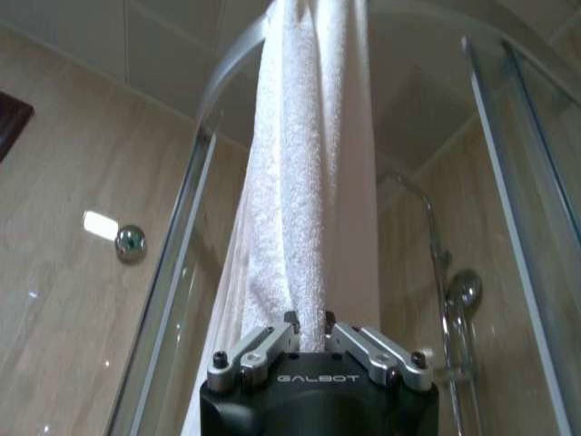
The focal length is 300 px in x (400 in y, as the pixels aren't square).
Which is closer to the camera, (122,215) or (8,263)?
(8,263)

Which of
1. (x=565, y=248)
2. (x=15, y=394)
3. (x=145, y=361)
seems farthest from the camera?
(x=15, y=394)

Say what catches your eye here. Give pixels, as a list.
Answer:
- white towel (305,192)

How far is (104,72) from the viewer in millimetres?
1110

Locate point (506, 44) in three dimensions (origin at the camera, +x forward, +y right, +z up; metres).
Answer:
(0.525, 0.368, 0.232)

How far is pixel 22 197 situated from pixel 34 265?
0.17m

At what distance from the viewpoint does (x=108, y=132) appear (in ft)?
3.41

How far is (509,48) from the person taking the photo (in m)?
0.52

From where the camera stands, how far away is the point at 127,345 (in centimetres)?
82.5

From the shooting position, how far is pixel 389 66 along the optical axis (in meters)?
1.01

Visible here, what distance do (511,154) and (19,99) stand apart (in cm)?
134.8

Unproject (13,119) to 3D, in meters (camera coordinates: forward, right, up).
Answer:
(0.926, -0.885, 0.238)

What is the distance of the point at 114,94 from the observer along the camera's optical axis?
1.11m

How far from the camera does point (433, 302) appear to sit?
100.7cm

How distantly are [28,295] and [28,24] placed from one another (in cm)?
74.6

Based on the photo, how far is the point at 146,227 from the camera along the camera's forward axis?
0.96 meters

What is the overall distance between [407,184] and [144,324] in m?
1.11

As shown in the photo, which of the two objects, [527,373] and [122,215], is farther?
[122,215]
